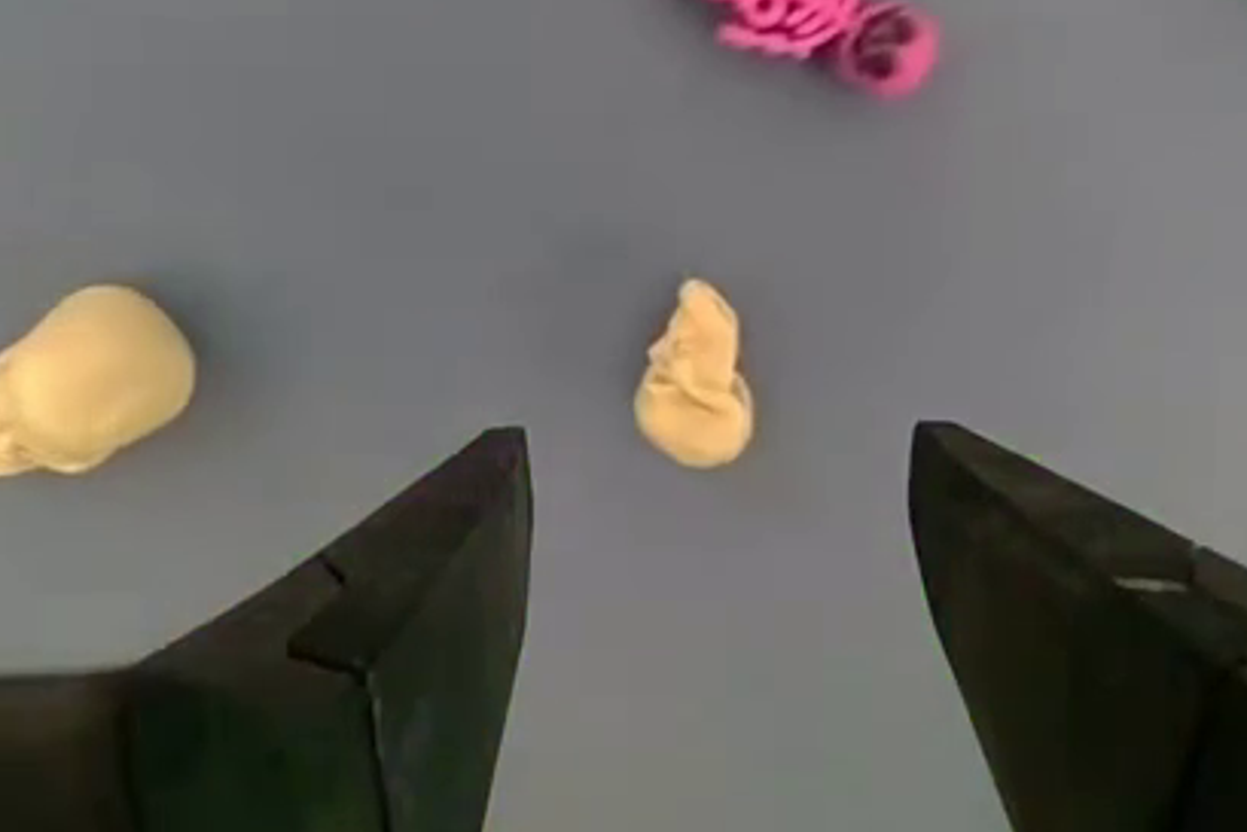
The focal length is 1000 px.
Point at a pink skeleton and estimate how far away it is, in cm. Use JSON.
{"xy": [800, 13], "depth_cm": 12.0}
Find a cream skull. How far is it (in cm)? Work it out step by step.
Pixel: (89, 382)
Edges: (30, 332), (111, 454)
Apparent size = √((111 - 30)² + (454 - 332)²) = 146 px
Real size ≈ 1.8 cm
Distance from the camera = focal length × real size / apparent size = 1000 × 1.8 / 146 = 12.3 cm
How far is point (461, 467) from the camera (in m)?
0.093
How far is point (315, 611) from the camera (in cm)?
6.6
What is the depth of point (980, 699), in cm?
9.1
